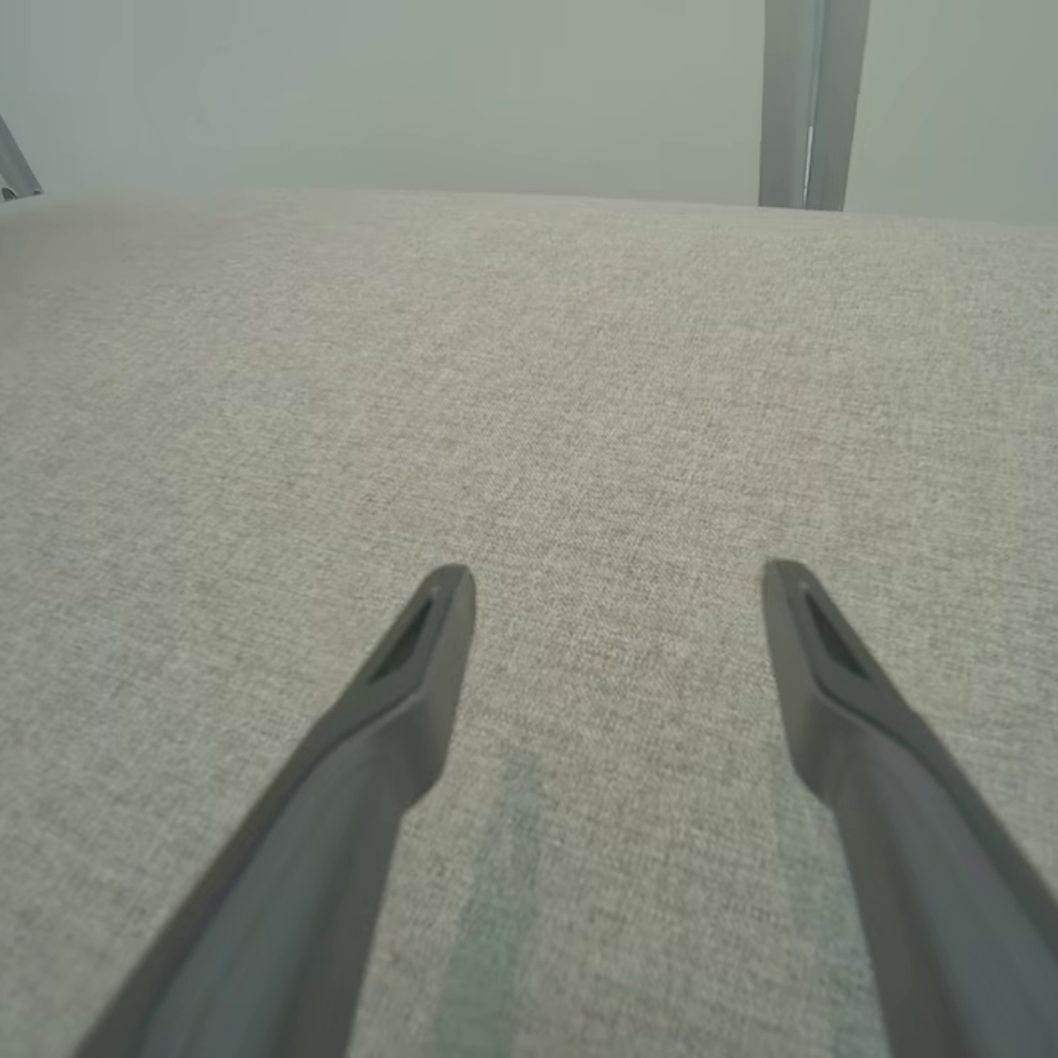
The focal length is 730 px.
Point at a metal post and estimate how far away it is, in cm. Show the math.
Location: (810, 103)
Opposite edges: (761, 100), (855, 106)
Span in pixels = √((855 - 761)² + (106 - 100)²) = 94 px
True span ≈ 7.1 cm
Distance = focal length × true span / span in pixels = 730 × 7.1 / 94 = 55.1 cm
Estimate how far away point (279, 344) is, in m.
0.250
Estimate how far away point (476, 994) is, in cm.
10.9
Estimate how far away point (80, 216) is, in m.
0.405
